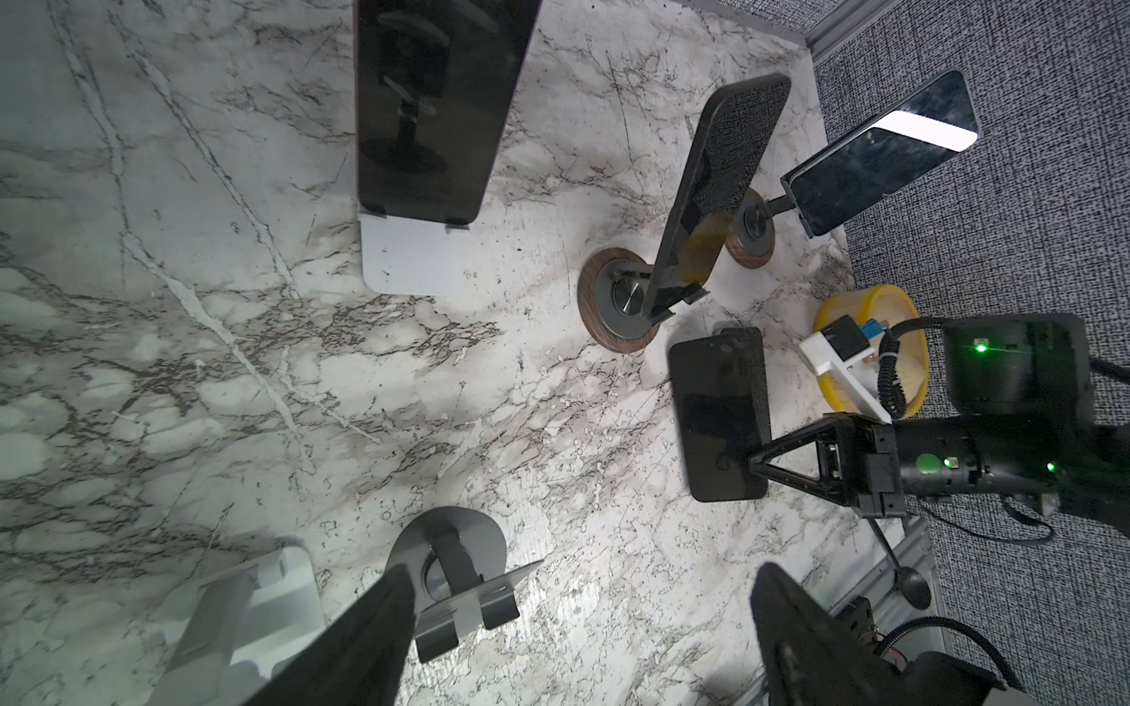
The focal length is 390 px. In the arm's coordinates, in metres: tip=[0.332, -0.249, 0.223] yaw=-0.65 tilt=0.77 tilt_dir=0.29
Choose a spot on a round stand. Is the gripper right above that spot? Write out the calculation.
Round stand: pixel (610, 297)
Spot straight below the gripper: (425, 477)
Gap right in the image ≈ 0.147 m
Gap up in the image ≈ 0.138 m
Image right, in the arm's axes = (cos(yaw), sin(yaw)) = (cos(-0.65), sin(-0.65)) = (0.796, -0.605)
Image up, in the arm's axes = (-sin(yaw), cos(yaw)) = (0.605, 0.796)
Move = gap right × image right + gap up × image up = 0.147 × (0.796, -0.605) + 0.138 × (0.605, 0.796) = (0.201, 0.021) m
New position = tip + move = (0.332, -0.249) + (0.201, 0.021) = (0.533, -0.228) m
Distance to move = √(0.201² + 0.021²) = 0.202 m
Lined up (within 0.02 m)? 0.202 ≥ 0.02, so no
